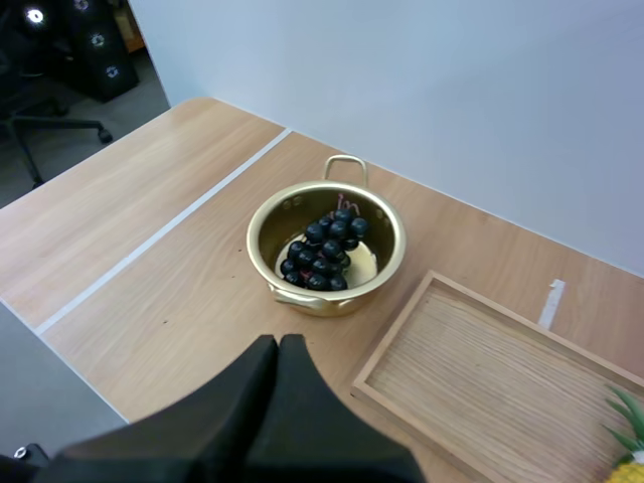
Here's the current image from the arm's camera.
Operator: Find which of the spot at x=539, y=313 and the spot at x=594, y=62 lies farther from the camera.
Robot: spot at x=539, y=313
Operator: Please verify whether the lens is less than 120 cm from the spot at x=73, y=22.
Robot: No.
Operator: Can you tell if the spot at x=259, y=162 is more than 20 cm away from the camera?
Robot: Yes.
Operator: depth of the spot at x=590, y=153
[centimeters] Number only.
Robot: 39.9
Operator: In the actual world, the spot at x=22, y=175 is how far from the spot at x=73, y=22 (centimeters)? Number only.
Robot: 69.0
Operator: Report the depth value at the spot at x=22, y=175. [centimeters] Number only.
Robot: 160.4
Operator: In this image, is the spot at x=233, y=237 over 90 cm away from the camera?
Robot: No.
